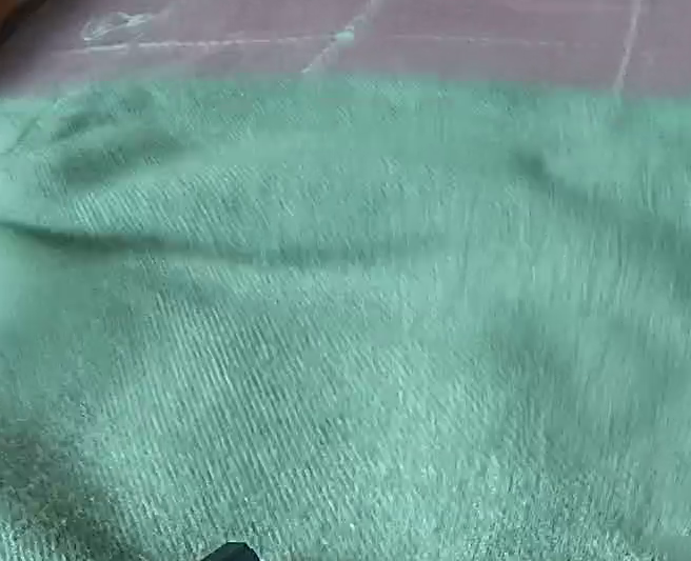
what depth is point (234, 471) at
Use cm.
It's about 17.6 cm away.
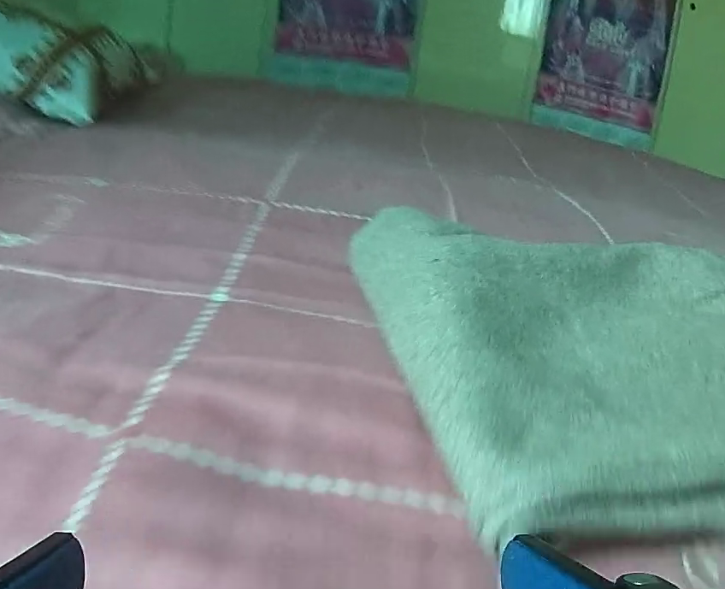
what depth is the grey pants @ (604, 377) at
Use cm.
It's about 32.5 cm away.
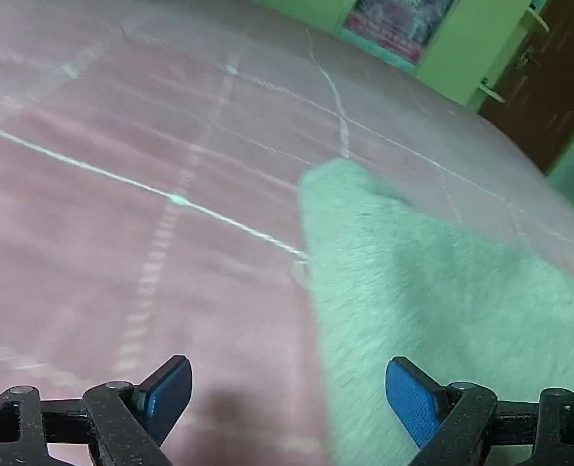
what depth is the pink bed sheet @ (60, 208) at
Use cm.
It's about 23.9 cm away.
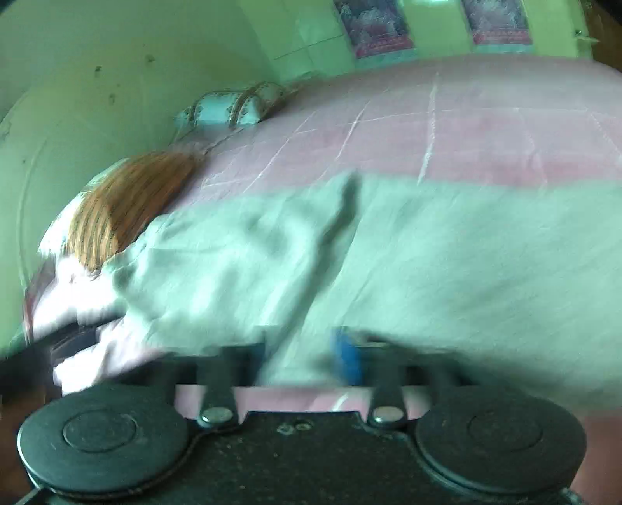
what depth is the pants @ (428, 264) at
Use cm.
It's about 20.7 cm away.
